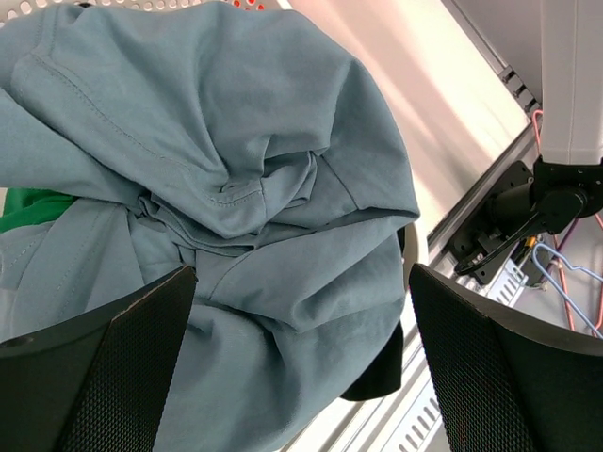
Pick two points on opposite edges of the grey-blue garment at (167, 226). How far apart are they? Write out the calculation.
True span: about 20.8 cm
Edges: (36, 226), (402, 226)
Span in the image = 402 - 36 = 366 px
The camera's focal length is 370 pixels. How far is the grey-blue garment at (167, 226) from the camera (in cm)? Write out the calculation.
Distance = focal length * true span / span in the image = 370 * 20.8 / 366 = 21.0 cm
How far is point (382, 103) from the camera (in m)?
0.22
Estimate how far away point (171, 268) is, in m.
0.20
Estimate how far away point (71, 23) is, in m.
0.21
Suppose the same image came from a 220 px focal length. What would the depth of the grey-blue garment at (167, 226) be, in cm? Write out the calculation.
Distance = focal length * true span / span in the image = 220 * 20.8 / 366 = 12.5 cm
